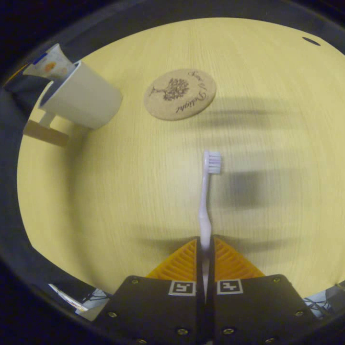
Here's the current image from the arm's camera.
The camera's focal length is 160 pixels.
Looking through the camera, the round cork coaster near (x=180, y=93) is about 20 cm away.
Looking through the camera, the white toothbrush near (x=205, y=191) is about 17 cm away.
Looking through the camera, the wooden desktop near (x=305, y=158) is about 14 cm away.
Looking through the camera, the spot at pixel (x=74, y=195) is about 24 cm away.
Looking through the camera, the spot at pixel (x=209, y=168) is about 16 cm away.
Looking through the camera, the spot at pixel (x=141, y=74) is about 23 cm away.
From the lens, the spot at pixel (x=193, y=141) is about 18 cm away.
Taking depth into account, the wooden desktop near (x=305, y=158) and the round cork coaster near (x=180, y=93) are 19 cm apart.
